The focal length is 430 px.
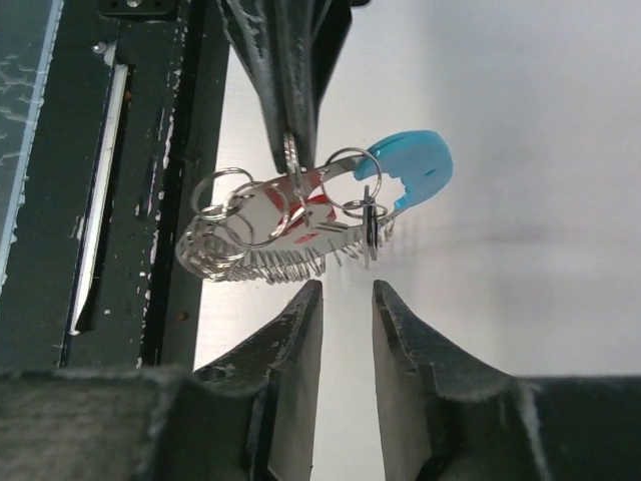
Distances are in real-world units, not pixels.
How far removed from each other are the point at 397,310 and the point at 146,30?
0.39 metres

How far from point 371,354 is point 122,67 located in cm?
32.7

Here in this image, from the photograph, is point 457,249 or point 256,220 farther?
point 457,249

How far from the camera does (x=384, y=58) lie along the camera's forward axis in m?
0.37

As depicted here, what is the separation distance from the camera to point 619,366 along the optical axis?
295 millimetres

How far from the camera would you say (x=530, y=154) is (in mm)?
336

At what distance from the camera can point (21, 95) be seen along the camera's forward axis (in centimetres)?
39.5

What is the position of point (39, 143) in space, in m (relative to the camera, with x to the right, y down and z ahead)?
(-0.239, -0.082, 0.383)

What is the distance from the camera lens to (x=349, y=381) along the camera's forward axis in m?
0.32

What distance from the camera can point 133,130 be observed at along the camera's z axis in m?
0.38

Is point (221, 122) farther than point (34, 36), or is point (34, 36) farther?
point (34, 36)

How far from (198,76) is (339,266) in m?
0.22

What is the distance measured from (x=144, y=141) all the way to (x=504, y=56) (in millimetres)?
315

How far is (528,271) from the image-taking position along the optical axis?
317mm

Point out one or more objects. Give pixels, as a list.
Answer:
- keyring [264,235]

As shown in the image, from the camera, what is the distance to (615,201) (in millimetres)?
320

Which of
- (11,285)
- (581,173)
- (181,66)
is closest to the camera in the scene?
(581,173)

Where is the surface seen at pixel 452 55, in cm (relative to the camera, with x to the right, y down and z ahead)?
(11.4, -15.9, 36.2)
